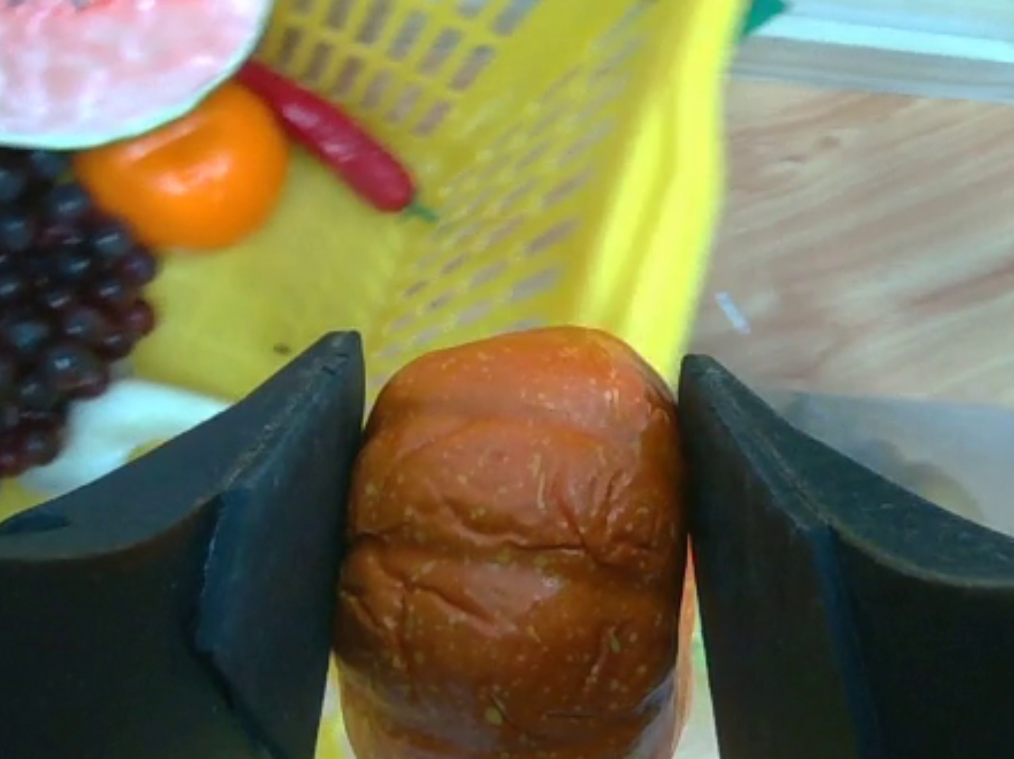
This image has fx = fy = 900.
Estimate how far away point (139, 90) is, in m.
0.312
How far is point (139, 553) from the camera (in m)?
0.063
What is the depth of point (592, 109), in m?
0.277
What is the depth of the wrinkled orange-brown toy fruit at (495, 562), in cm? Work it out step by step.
Physical span ≈ 4.5 cm
Endpoints: (346, 562), (686, 562)
Span in pixels = 686 - 346 = 340 px
Distance from the camera = focal length * physical span / span in pixels = 900 * 4.5 / 340 = 11.9 cm
